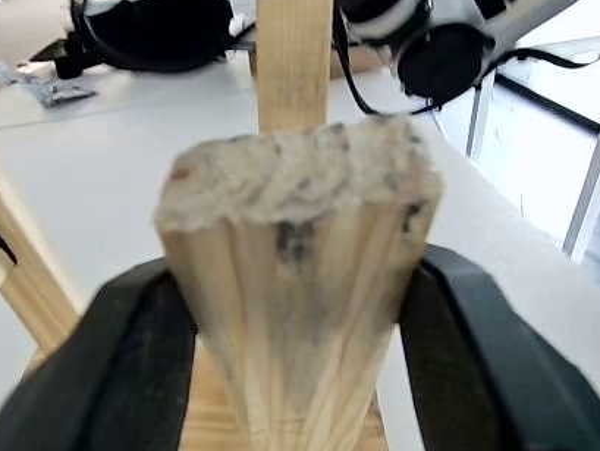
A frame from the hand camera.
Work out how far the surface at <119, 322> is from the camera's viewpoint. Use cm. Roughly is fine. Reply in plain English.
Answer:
Looking through the camera, the surface at <119, 322> is about 6 centimetres away.
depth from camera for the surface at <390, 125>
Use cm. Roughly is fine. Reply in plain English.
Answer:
In camera coordinates, the surface at <390, 125> has a depth of 8 centimetres.
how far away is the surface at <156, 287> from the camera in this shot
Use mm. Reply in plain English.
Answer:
The range from the camera to the surface at <156, 287> is 73 millimetres.
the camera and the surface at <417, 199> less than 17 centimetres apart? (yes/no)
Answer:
yes
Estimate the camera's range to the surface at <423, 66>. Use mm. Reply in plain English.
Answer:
In this image, the depth of the surface at <423, 66> is roughly 340 millimetres.
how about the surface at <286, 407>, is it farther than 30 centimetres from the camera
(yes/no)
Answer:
no
